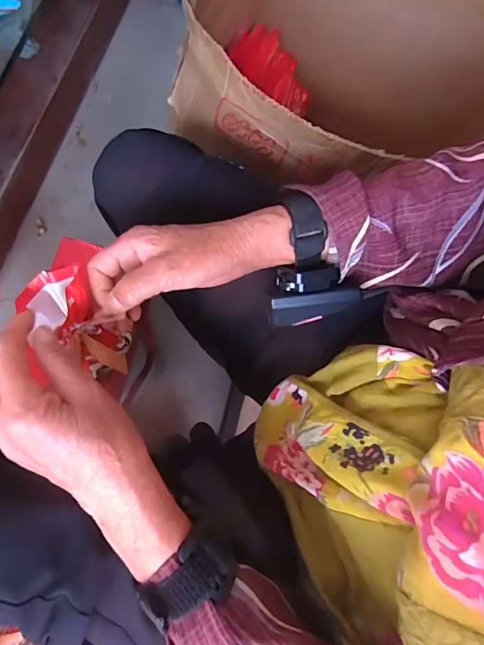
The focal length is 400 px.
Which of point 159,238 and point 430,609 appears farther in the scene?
point 159,238

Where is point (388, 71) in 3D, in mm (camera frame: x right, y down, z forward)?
(246, -462, 830)

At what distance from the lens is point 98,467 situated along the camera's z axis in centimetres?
21.4

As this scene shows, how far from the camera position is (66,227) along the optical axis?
0.751 metres

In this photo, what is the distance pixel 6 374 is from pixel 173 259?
0.139 metres

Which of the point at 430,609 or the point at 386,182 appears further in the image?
the point at 386,182

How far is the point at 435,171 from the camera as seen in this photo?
1.098 ft

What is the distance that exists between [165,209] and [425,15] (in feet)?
1.940

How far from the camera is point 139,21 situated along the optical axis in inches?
32.23

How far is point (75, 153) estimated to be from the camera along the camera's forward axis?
773mm

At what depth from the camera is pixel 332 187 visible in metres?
0.328

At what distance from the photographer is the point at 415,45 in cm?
77.2

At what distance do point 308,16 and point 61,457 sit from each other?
2.681 feet

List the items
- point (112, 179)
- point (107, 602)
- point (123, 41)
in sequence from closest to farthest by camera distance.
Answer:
point (107, 602) → point (112, 179) → point (123, 41)

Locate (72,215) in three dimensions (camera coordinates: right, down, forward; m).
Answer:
(-0.356, -0.218, 0.765)

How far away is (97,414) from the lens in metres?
0.226

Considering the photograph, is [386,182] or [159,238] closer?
[159,238]

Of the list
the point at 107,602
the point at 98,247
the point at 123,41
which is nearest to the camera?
the point at 107,602

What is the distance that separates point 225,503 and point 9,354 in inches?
6.82

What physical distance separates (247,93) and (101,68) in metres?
0.567

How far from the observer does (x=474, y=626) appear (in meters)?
0.199

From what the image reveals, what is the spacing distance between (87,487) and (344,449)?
0.184 m

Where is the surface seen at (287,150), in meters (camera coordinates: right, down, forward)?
(0.040, -0.197, 0.488)
